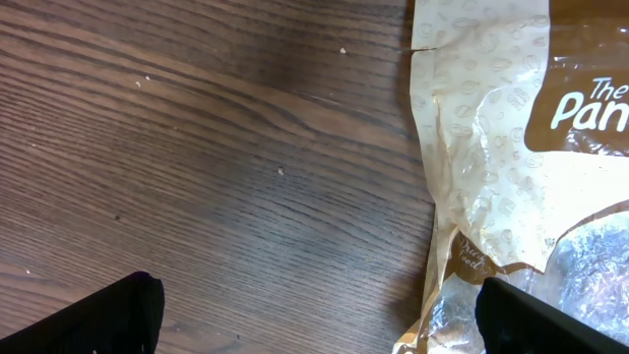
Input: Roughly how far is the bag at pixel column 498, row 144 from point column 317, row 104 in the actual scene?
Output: 0.07 m.
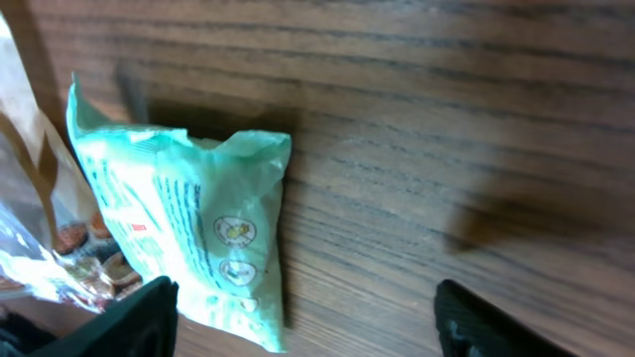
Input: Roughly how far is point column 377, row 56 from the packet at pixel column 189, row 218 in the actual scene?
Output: 0.07 m.
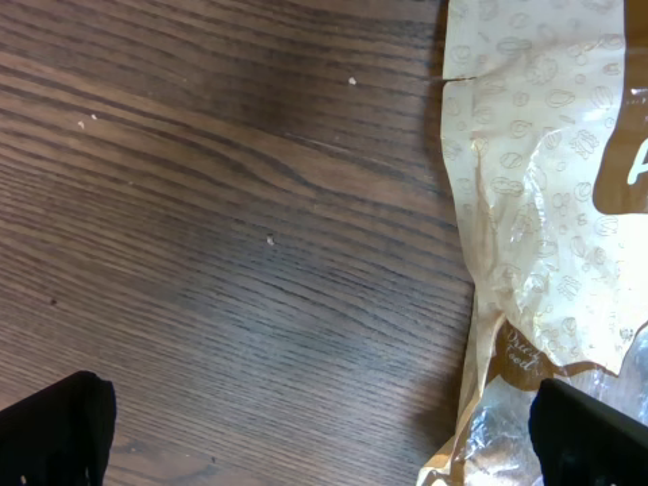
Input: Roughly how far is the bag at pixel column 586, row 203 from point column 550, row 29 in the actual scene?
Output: 0.05 m.
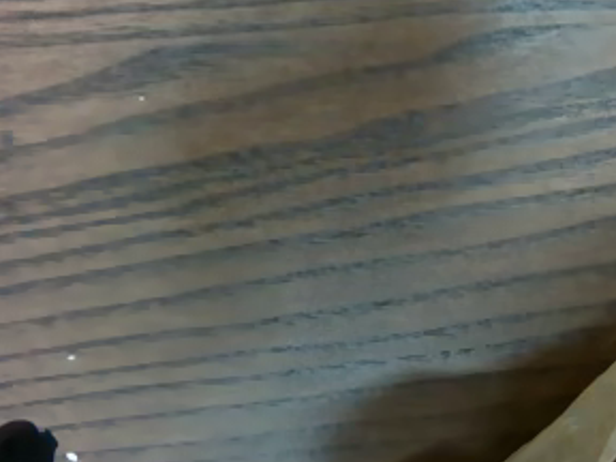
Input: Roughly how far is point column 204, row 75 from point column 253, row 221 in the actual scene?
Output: 0.03 m.
